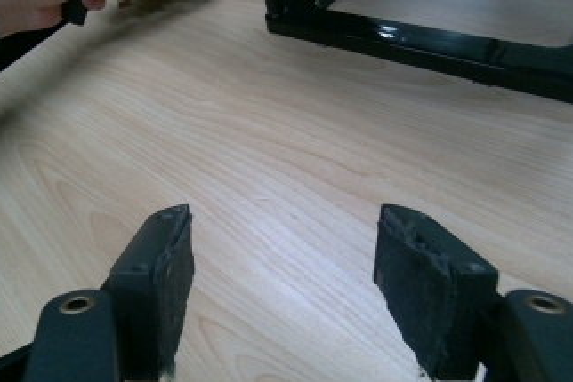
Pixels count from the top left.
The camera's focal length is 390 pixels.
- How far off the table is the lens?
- About 7.6 inches
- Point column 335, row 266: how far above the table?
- About 0.0 inches
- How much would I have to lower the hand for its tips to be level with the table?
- About 3.8 inches
